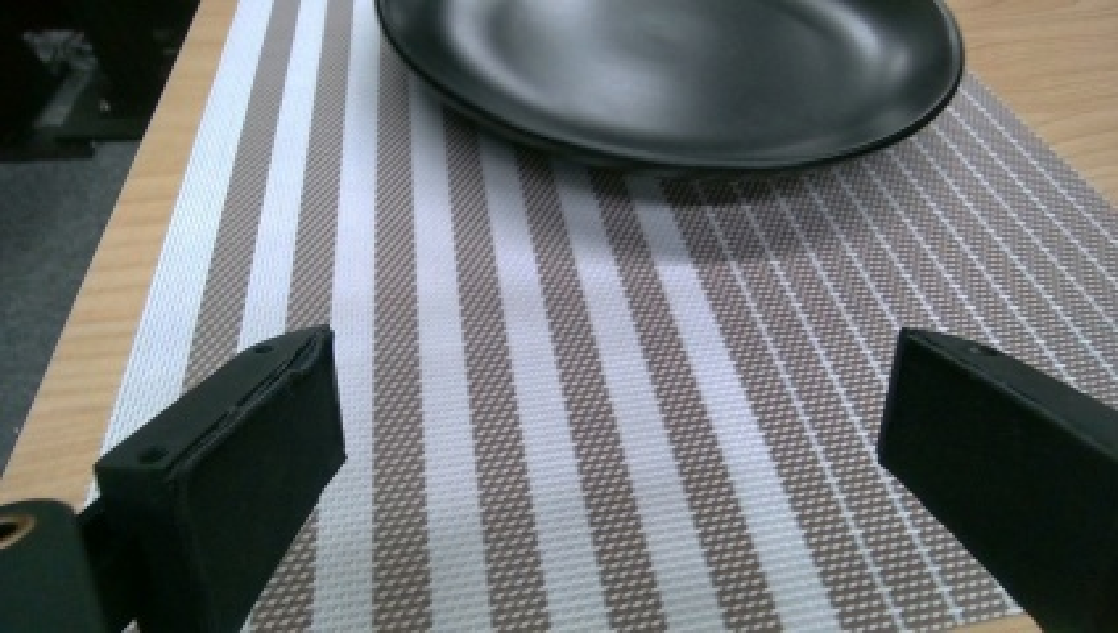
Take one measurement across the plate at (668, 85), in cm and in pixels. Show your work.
Actual size ≈ 16.8 cm
Edge pixels: (431, 87), (955, 87)
Size in pixels = 955 - 431 = 524 px
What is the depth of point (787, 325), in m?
0.156
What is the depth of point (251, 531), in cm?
6.6
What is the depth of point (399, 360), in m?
0.145
